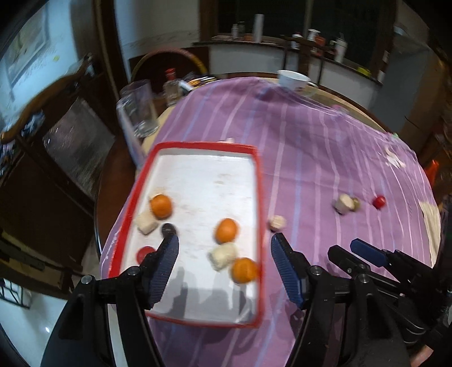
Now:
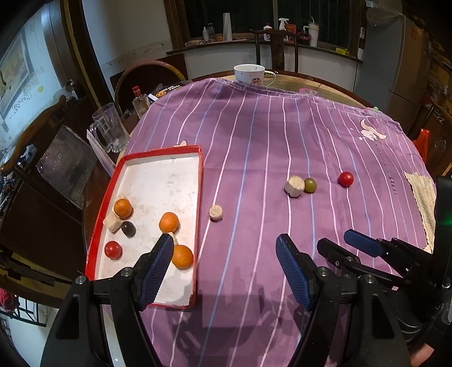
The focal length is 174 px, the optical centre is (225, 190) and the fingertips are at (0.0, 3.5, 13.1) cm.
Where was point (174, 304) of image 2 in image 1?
[235, 322]
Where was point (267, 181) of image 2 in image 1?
[318, 195]
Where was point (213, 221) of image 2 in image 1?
[272, 231]
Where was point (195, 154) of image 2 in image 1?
[248, 155]
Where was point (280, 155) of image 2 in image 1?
[327, 170]
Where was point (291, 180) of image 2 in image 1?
[344, 198]
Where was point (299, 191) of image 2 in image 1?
[348, 209]
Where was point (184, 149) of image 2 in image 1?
[235, 147]
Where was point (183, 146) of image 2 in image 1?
[234, 145]
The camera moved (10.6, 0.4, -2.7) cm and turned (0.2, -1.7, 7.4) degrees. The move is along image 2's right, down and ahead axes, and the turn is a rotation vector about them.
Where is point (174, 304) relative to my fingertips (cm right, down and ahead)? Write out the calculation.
Same point in image 1: (235, 322)
Lens distortion: too large to triangulate
Depth by eye ≈ 20.4 cm
Right of the camera ≈ -7.3 cm
Down from the camera ≈ 16.5 cm
From the fingertips = (right, down, depth) − fingertips = (-7.3, 16.5, 20.4) − (0.0, 3.5, 13.1) = (-7.3, 13.0, 7.3) cm
Between the fingers? no
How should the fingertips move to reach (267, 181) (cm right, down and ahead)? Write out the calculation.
Same point in image 1: (318, 195)
Lens distortion: too large to triangulate
Depth by eye ≈ 31.5 cm
Right of the camera ≈ 7.9 cm
Down from the camera ≈ -1.7 cm
From the fingertips = (right, down, depth) − fingertips = (7.9, -1.7, 31.5) − (0.0, 3.5, 13.1) = (7.9, -5.2, 18.4) cm
Between the fingers? no
